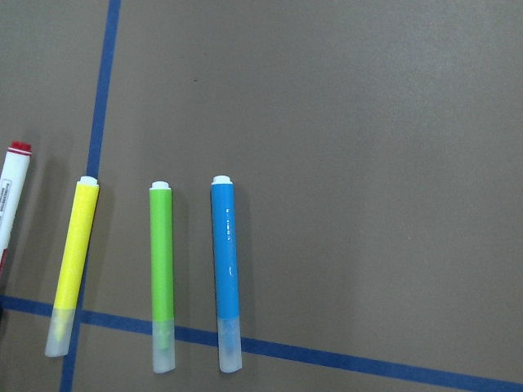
If an object sitting exactly at the photo's centre swapped places with the green pen at pixel (160, 193), which way would that object move, left or right?
a. left
b. right
a.
If x were measured leftward from the right edge, which of the green pen at pixel (160, 193) and the image centre would have the higher x, the centre or the object?
a. the centre
b. the object
b.
